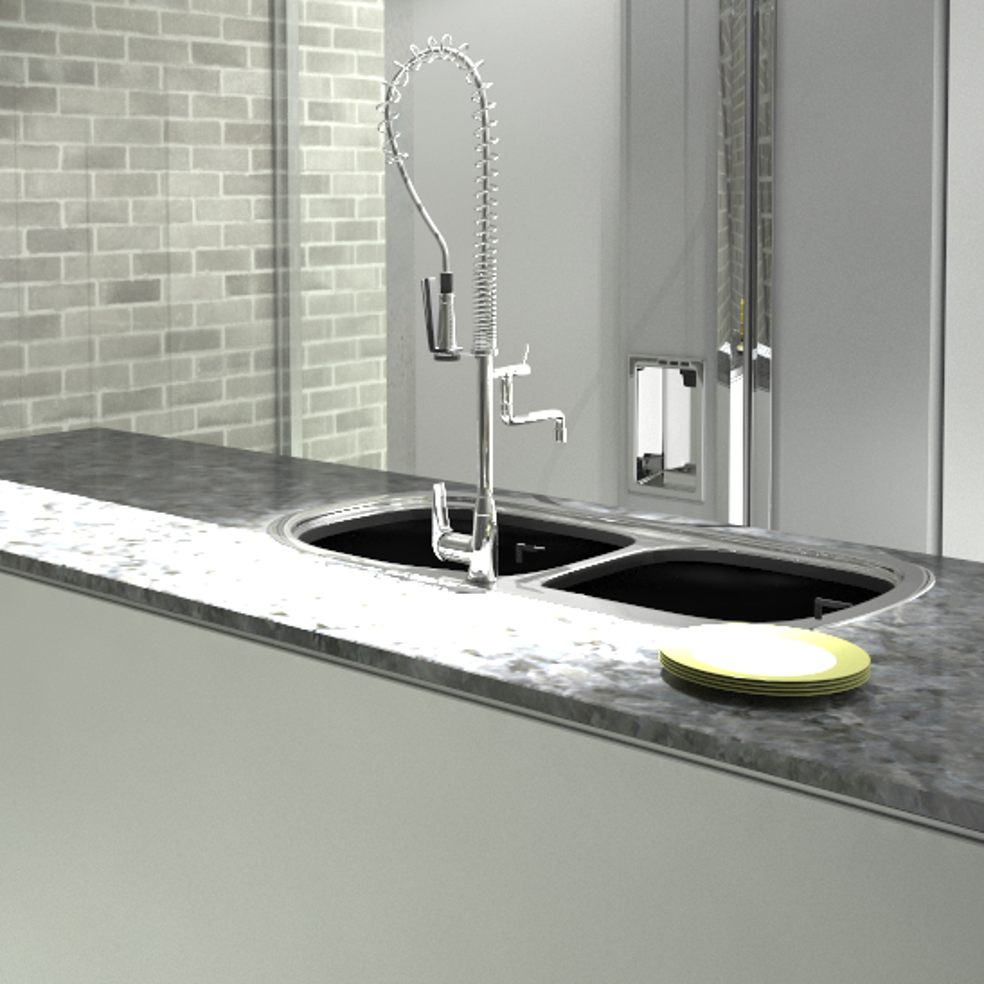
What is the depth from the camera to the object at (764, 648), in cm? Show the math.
Opposite edges: (660, 651), (865, 652)
Real span across the line of sight: about 22.0 cm
Apparent span = sqrt((865 - 660)^2 + (652 - 651)^2) = 205 px
Focal length: about 1600 px
Depth = focal length * real span / apparent span = 1600 * 22.0 / 205 = 171.7 cm
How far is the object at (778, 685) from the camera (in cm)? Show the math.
Opposite edges: (660, 665), (869, 674)
Real span across the line of sight: about 22.4 cm
Apparent span = sqrt((869 - 660)^2 + (674 - 665)^2) = 209 px
Depth = focal length * real span / apparent span = 1600 * 22.4 / 209 = 171.5 cm
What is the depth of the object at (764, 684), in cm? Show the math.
Opposite edges: (663, 670), (869, 678)
Real span across the line of sight: about 22.1 cm
Apparent span = sqrt((869 - 663)^2 + (678 - 670)^2) = 206 px
Depth = focal length * real span / apparent span = 1600 * 22.1 / 206 = 171.7 cm
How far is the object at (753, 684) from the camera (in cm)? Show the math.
Opposite edges: (663, 668), (870, 674)
Real span across the line of sight: about 22.3 cm
Apparent span = sqrt((870 - 663)^2 + (674 - 668)^2) = 207 px
Depth = focal length * real span / apparent span = 1600 * 22.3 / 207 = 172.4 cm
